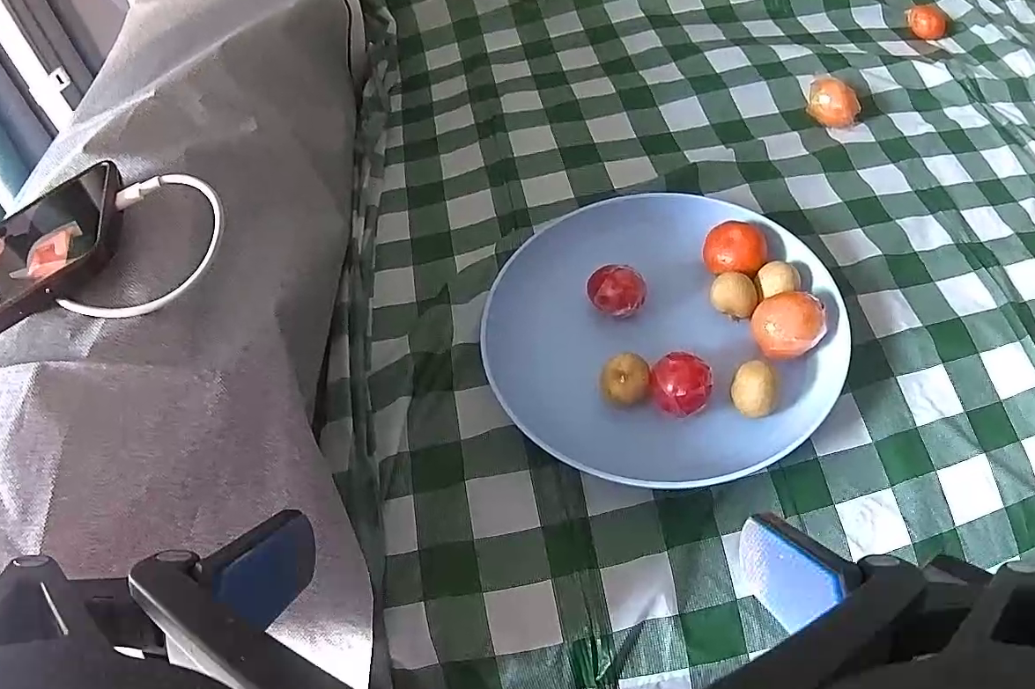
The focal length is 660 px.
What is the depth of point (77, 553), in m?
0.18
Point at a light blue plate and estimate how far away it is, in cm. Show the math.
Position in the image: (548, 346)
Opposite edges: (481, 341), (850, 341)
Apparent span = 850 - 481 = 369 px
Physical span ~ 19.5 cm
Depth = focal length * physical span / apparent span = 660 * 19.5 / 369 = 34.9 cm
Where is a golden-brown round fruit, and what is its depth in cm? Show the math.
Position in the image: (753, 385)
Opposite edges: (753, 360), (753, 417)
Apparent span = 417 - 360 = 57 px
Physical span ~ 2.8 cm
Depth = focal length * physical span / apparent span = 660 * 2.8 / 57 = 32.4 cm
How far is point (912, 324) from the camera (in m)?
0.33
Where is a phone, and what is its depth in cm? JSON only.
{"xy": [29, 262], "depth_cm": 22.8}
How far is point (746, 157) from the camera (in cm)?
44.1
